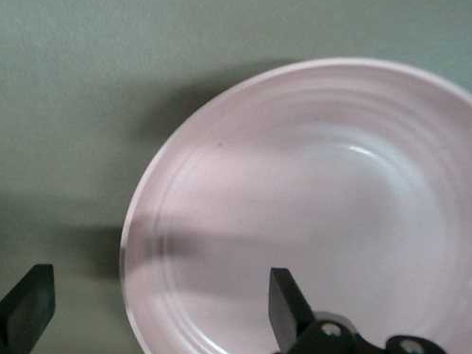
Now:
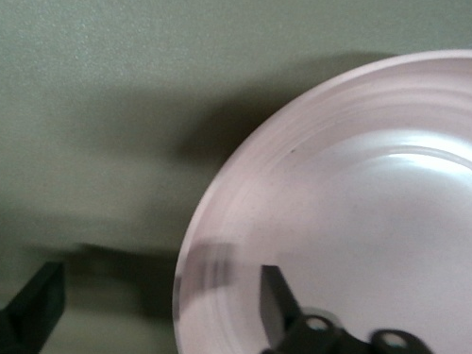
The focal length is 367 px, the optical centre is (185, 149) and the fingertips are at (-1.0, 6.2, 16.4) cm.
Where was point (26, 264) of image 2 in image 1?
[5, 246]
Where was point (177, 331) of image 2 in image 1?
[126, 295]
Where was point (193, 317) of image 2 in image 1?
[140, 284]
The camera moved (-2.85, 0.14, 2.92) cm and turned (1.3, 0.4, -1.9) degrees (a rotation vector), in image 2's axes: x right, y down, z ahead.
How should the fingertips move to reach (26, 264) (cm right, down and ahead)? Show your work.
Match in image 1: (5, 246)
Lens distortion: small
With the camera's turn undone = (5, 246) rotated by (-1.3, -0.4, 1.9) degrees = (-3, 249)
Shift in x = -3 − 26 = -29 px
Pixels from centre = -3 − 185 = -188 px
Depth = (focal length × move right − pixels from centre × move ahead) / shift = (367 × (-2.85) − (-188) × 2.92) / (-29) = (-1045.95 − (-548.96)) / (-29) = -496.99 / (-29) = 17.1 cm
Right of the camera = (x − centre x) × depth / focal length = (26 − 185) × 17.1 / 367 = -7.4 cm
Down from the camera = (y − centre y) × depth / focal length = (264 − 149) × 17.1 / 367 = 5.4 cm
From the fingertips = (right, down, depth) − fingertips = (-7.4, 5.4, 17.1) − (-1.0, 6.2, 16.4) = (-6.4, -0.8, 0.7) cm
Between the fingers? no
